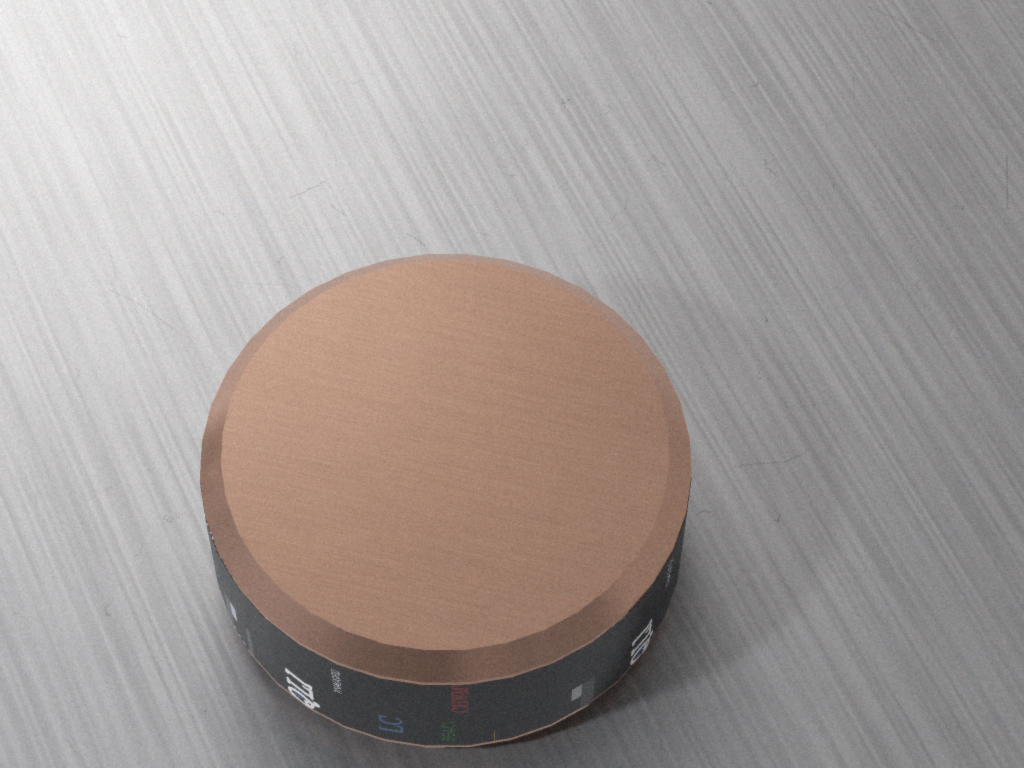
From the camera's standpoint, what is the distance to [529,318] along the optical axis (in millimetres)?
472

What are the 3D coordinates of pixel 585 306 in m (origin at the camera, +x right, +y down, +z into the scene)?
(0.013, -0.014, 0.473)

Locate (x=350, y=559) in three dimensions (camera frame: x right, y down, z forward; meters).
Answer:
(-0.027, 0.029, 0.447)

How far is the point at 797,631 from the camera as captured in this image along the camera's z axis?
479mm

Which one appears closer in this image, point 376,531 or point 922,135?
point 376,531

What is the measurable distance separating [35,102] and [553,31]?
10.6cm

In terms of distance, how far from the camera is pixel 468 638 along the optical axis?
0.440m

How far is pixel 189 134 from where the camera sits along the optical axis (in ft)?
1.755

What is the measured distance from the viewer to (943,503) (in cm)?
49.3

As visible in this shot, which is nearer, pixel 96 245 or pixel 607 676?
pixel 607 676

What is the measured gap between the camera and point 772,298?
51.6 centimetres

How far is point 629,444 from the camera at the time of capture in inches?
18.06

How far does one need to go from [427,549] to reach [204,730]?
56 mm

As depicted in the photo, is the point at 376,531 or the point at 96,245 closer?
the point at 376,531

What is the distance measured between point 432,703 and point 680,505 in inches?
2.13

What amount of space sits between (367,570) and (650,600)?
49mm

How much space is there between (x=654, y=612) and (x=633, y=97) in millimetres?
124

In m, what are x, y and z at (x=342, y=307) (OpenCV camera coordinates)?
(-0.030, -0.014, 0.473)

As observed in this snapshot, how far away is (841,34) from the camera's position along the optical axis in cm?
54.9

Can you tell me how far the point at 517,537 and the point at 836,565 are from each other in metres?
0.069

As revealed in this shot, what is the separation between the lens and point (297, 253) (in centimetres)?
52.0
